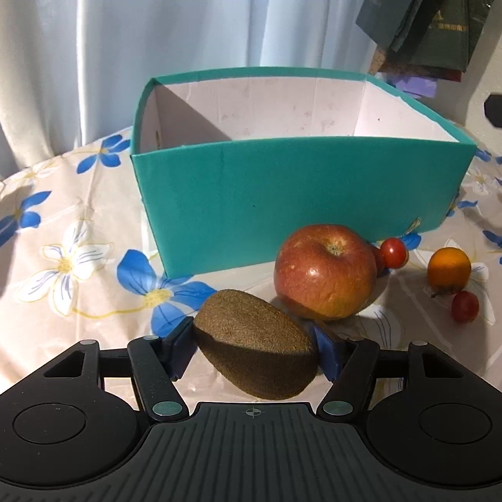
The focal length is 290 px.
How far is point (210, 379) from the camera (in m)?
0.169
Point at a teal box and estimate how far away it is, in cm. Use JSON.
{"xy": [290, 201], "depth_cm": 18.7}
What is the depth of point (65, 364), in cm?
7.6
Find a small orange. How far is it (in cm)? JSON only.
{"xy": [448, 268], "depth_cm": 19.0}
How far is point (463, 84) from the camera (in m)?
0.450
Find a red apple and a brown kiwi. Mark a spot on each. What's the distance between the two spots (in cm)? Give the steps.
Red apple: pixel (325, 270), depth ≈ 16.1 cm
Brown kiwi: pixel (257, 344), depth ≈ 11.8 cm
Gap in the image plane ≈ 4.9 cm
Depth gap = 16.1 − 11.8 = 4.3 cm
Distance = √(gap in the image plane² + depth gap²) = √(4.9² + 4.3²) = 6.5 cm
